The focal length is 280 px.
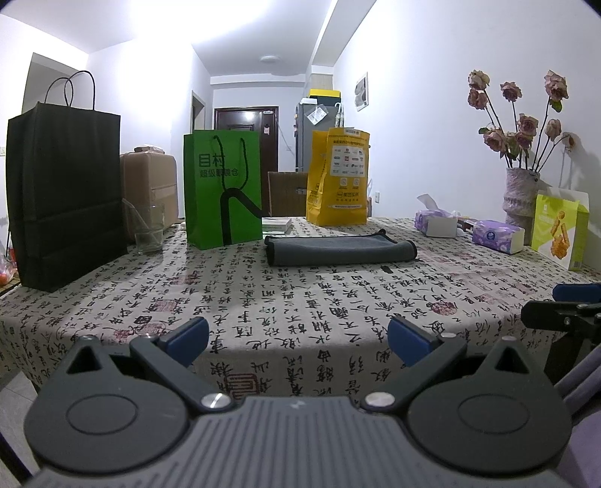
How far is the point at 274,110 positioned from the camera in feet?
15.368

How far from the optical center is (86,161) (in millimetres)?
402

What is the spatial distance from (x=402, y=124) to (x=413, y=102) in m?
0.211

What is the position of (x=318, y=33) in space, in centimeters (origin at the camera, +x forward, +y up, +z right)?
(275.5, 272.8, 25.4)

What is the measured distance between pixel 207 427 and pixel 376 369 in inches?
10.67

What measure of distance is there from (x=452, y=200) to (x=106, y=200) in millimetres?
1409

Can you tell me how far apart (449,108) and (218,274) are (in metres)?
1.373

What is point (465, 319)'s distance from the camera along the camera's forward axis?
0.302 metres

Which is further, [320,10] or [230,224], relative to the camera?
[320,10]

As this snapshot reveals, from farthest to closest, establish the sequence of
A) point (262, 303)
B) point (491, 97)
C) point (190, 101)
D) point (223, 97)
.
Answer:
1. point (223, 97)
2. point (190, 101)
3. point (491, 97)
4. point (262, 303)

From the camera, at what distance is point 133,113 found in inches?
98.19

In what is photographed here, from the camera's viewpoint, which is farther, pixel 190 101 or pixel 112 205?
pixel 190 101

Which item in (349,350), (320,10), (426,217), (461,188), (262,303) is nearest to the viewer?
(349,350)

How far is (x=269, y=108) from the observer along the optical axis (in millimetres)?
4661

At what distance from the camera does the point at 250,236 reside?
0.681m

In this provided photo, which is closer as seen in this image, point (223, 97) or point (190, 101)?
point (190, 101)

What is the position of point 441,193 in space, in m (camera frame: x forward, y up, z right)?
(1.337, 0.301, 0.764)

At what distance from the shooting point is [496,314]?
308mm

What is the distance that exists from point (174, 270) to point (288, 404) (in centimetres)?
47.1

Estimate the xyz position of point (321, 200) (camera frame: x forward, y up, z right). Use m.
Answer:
(0.851, 0.152, 0.072)

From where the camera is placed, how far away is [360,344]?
27.5cm

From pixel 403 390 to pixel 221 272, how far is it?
437mm

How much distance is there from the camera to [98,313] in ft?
0.985
